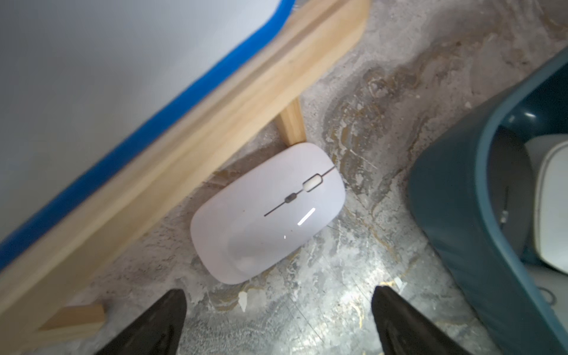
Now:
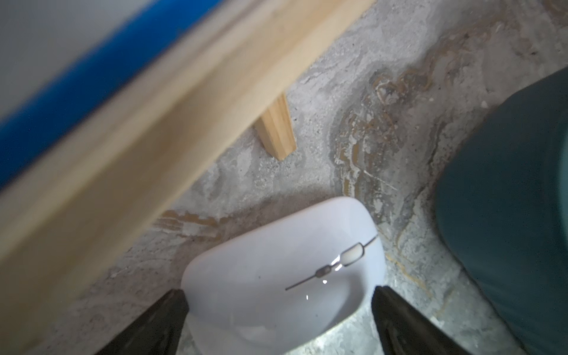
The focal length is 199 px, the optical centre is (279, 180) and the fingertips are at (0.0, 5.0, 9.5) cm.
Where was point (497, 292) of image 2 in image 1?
[452, 258]
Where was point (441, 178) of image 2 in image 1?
[415, 161]
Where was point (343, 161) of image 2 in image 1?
[333, 140]
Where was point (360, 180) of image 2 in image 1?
[346, 157]
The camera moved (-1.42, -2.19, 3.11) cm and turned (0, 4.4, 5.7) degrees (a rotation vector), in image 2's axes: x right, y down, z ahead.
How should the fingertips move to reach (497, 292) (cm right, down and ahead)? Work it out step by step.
Match in image 1: (452, 258)
Lens distortion: small
Corrected for the turn = (452, 258) rotated by (0, -4.4, -5.7) degrees = (433, 237)
Shift in x = 433 - 497 = -64 px
Pixels from centre = 433 - 279 = 154 px
Depth = (focal length * move right - pixels from centre * move ahead) / shift = (199 * (-1.42) - 154 * 3.11) / (-64) = (-282.58 - 478.94) / (-64) = -761.52 / (-64) = 11.9 cm
Right of the camera ≈ 13.1 cm
Down from the camera ≈ 6.3 cm
Offset = (right, down, depth) - fingertips = (13.1, 6.3, 11.9) - (0.0, 5.0, 9.5) = (13.1, 1.3, 2.4) cm
Between the fingers? no
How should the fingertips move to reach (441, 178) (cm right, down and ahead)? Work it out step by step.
Match in image 1: (415, 161)
Lens distortion: small
Corrected for the turn = (415, 161) rotated by (0, -4.4, -5.7) degrees = (391, 150)
Shift in x = 391 - 441 = -50 px
Pixels from centre = 391 - 279 = 112 px
Depth = (focal length * move right - pixels from centre * move ahead) / shift = (199 * (-1.42) - 112 * 3.11) / (-50) = (-282.58 - 348.32) / (-50) = -630.9 / (-50) = 12.6 cm
Right of the camera = (x - centre x) * depth / focal length = (441 - 279) * 12.6 / 199 = 10.3 cm
Down from the camera = (y - centre y) * depth / focal length = (178 - 180) * 12.6 / 199 = -0.1 cm
Offset = (right, down, depth) - fingertips = (10.3, -0.1, 12.6) - (0.0, 5.0, 9.5) = (10.3, -5.1, 3.1) cm
Between the fingers? no
